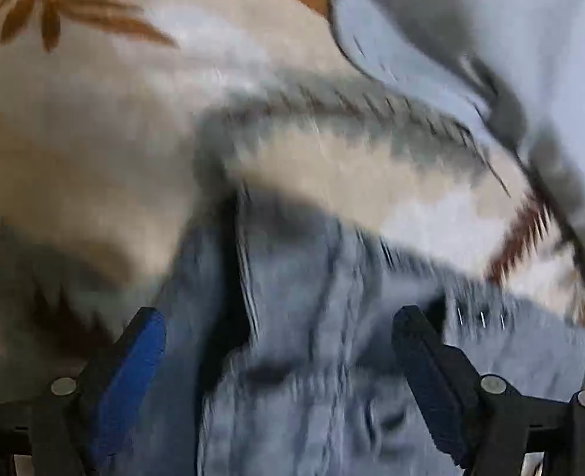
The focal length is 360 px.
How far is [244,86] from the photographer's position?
0.528 feet

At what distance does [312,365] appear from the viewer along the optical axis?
0.509 feet

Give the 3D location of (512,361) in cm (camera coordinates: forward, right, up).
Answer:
(26.4, 19.2, -11.1)

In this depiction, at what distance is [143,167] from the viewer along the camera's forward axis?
0.456ft

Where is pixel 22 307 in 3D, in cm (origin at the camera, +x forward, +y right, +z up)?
(11.3, -10.6, -2.9)

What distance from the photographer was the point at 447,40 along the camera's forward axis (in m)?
0.178

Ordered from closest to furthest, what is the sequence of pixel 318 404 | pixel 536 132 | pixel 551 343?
pixel 318 404 < pixel 536 132 < pixel 551 343

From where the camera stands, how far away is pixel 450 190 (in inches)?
9.15

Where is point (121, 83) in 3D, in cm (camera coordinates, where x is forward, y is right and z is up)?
(13.2, -7.3, 6.5)

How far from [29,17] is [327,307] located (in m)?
0.189

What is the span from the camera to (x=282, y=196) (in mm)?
170

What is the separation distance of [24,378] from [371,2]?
271mm

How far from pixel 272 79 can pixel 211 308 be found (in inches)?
4.41

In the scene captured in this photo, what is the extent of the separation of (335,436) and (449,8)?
237 millimetres

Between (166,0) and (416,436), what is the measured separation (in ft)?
0.911

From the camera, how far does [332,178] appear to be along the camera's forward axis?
18.5 cm

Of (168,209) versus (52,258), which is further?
(168,209)

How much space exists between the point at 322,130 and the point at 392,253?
0.075m

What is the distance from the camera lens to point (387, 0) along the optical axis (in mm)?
184

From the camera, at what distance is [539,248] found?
298mm

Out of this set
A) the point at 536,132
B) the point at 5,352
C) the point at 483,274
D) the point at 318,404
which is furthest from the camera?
the point at 483,274

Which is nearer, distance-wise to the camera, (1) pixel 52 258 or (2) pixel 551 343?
(1) pixel 52 258
